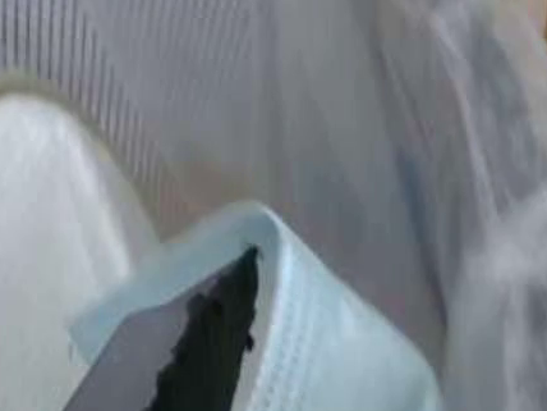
The estimated depth of point (24, 150) from the camera is 17.6 cm.
Measured from the camera, point (133, 45) is 20.6 cm away.
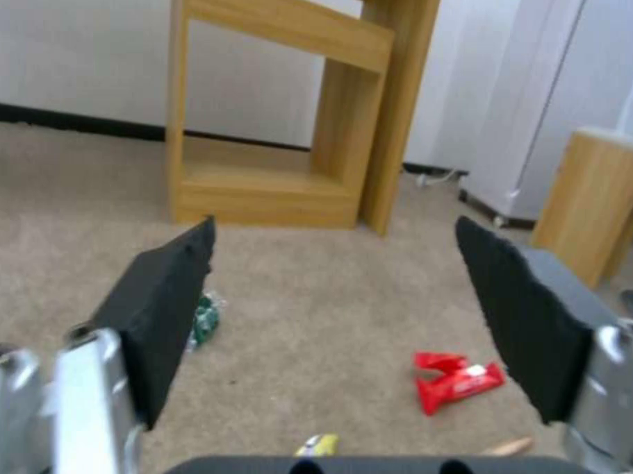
The estimated depth of the red packet at (458, 386) from the camera is 61.0 cm.
Measured from the camera, the floor at (310, 293) is 79.2 cm away.
